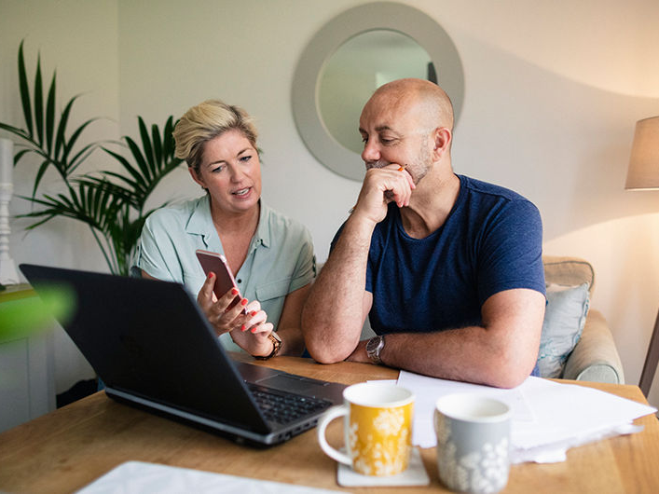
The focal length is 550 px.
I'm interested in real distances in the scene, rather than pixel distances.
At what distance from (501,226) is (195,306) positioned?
35.0 inches

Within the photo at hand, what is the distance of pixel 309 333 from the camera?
128cm

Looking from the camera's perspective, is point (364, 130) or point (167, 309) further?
point (364, 130)

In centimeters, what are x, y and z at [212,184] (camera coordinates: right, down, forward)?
(-37, -20, 172)

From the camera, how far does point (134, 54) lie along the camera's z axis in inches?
122

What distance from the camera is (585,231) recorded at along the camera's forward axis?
2.41 metres

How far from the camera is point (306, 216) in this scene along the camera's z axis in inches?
111

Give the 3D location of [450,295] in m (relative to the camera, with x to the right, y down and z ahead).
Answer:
(0.31, 0.12, 1.39)

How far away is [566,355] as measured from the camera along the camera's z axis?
1811 mm

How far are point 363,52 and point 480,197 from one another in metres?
1.49

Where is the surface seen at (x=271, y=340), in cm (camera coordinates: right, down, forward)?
(-14, 22, 128)

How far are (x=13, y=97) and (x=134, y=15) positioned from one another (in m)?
0.94

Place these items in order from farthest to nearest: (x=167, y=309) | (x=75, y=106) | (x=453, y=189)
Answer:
1. (x=75, y=106)
2. (x=453, y=189)
3. (x=167, y=309)

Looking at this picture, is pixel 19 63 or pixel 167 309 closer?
pixel 167 309

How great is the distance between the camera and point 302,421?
0.78 metres

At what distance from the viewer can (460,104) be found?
251 centimetres

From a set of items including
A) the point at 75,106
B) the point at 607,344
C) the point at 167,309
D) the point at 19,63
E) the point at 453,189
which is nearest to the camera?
the point at 167,309

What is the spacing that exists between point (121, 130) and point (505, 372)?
2.79m

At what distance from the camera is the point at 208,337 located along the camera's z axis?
649 millimetres

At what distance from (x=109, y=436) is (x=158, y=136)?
1.97 meters

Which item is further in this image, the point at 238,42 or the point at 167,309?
the point at 238,42

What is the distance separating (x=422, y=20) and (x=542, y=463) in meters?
2.28

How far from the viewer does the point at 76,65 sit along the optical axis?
9.30ft
